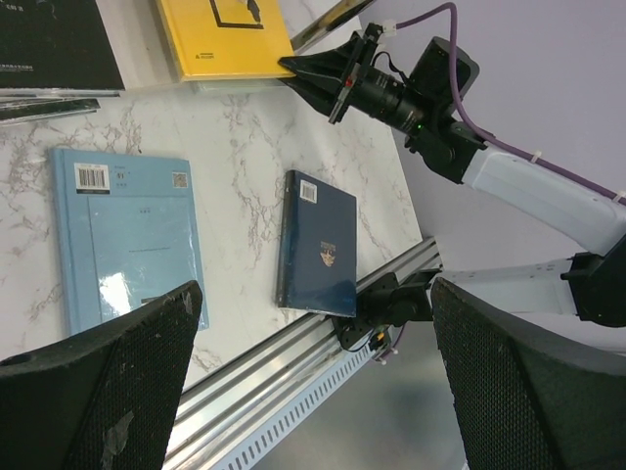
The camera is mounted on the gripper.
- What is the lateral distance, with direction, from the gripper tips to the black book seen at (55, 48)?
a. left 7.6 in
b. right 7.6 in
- a
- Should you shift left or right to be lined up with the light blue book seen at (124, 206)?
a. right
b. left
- b
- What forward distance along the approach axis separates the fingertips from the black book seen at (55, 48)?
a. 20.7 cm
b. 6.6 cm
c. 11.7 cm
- a
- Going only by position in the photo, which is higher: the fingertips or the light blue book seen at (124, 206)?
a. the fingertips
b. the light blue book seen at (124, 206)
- b
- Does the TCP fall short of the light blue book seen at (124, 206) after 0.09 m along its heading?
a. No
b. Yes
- b
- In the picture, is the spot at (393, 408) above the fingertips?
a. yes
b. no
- b
